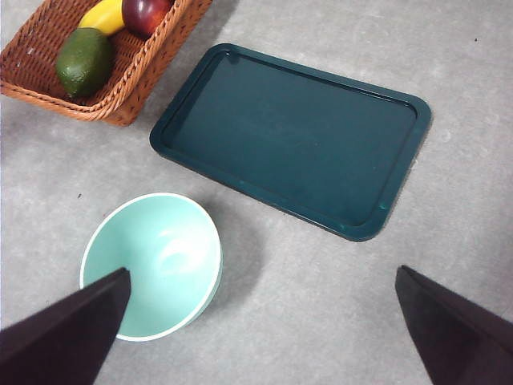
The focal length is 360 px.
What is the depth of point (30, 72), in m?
0.445
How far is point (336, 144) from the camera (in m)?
0.362
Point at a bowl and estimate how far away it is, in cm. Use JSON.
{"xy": [153, 265], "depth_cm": 34.4}
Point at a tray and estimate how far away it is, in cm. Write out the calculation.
Pixel: (292, 136)
Opposite edges: (185, 82), (405, 178)
Size in pixels = sqrt((405 - 185)**2 + (178 - 82)**2) = 240 px
True size ~ 26.8 cm
Distance from the camera = focal length * true size / size in pixels = 360 * 26.8 / 240 = 40.2 cm
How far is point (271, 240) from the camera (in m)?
0.339
